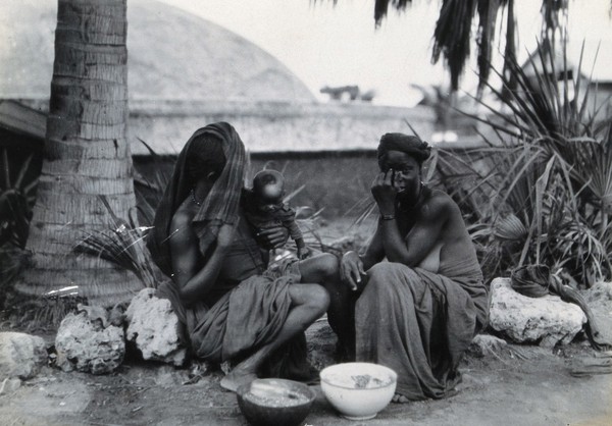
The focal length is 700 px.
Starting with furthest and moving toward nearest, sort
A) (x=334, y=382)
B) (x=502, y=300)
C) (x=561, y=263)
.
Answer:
1. (x=561, y=263)
2. (x=502, y=300)
3. (x=334, y=382)

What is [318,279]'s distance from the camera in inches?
147

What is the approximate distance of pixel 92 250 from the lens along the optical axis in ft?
16.7

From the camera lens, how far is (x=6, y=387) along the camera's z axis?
3508 mm

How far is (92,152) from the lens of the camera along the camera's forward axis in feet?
16.8

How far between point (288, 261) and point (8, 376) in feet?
5.21

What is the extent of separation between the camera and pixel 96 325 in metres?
3.79

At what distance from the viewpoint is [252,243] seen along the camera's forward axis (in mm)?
3896

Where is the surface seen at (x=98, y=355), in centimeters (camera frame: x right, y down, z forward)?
(-110, 76, 371)

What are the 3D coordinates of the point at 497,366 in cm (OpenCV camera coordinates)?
(116, 93, 425)

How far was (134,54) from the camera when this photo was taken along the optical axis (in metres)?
10.4

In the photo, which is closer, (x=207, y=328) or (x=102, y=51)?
(x=207, y=328)

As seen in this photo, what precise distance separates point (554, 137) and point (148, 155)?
446cm

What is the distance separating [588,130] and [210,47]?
7.09 m

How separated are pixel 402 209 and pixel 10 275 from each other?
3.13m

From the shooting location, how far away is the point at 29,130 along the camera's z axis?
256 inches

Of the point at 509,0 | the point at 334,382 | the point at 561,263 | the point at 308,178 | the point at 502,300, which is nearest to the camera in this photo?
the point at 334,382

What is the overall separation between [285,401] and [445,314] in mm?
1025

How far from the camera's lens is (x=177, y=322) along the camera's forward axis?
149 inches

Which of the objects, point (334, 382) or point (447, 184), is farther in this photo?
point (447, 184)

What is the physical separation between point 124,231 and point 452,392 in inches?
103

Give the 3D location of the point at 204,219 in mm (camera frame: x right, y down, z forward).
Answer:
(-519, 34, 3576)
